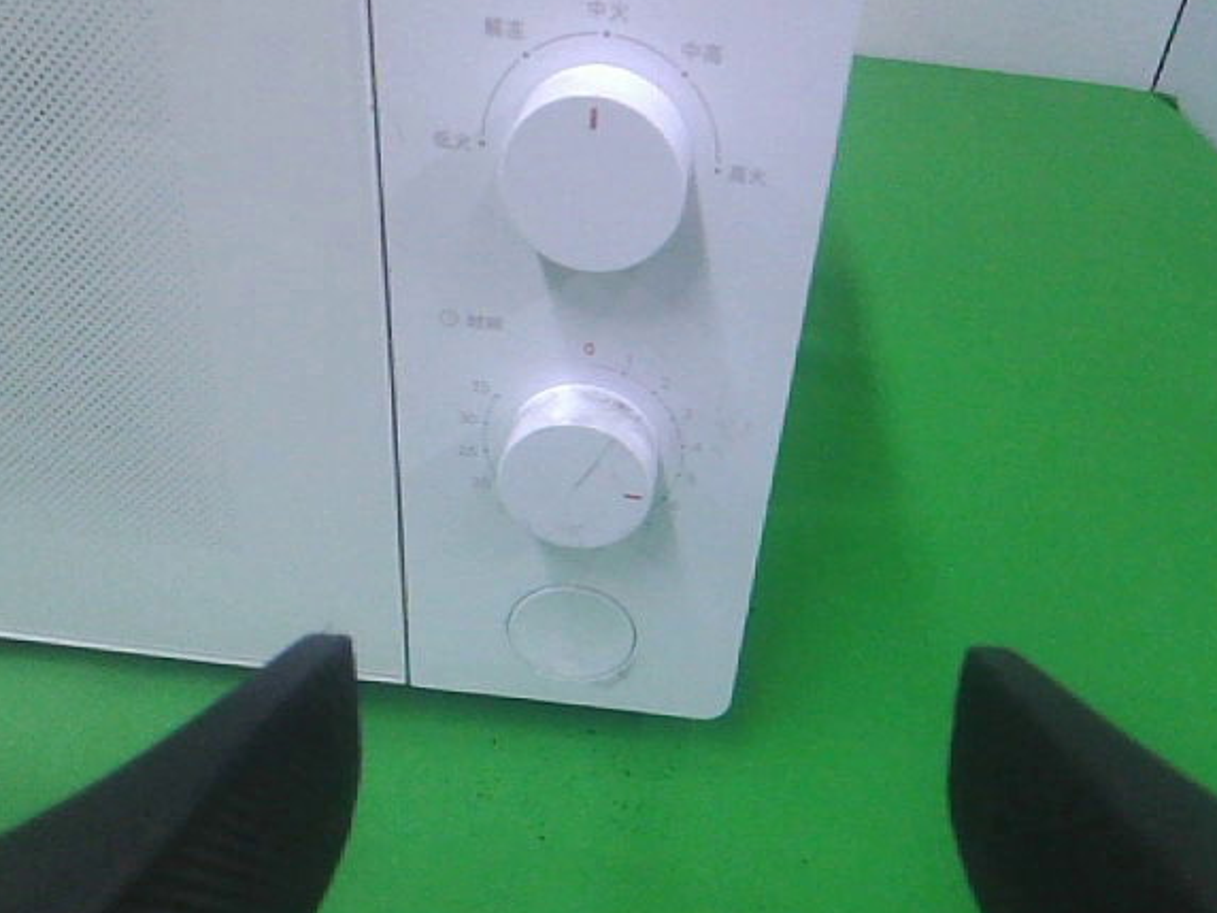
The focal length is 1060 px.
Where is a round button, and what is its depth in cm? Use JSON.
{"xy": [573, 633], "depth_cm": 28.9}
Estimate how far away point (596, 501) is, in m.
0.24
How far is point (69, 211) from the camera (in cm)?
23.0
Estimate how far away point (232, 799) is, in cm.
8.0
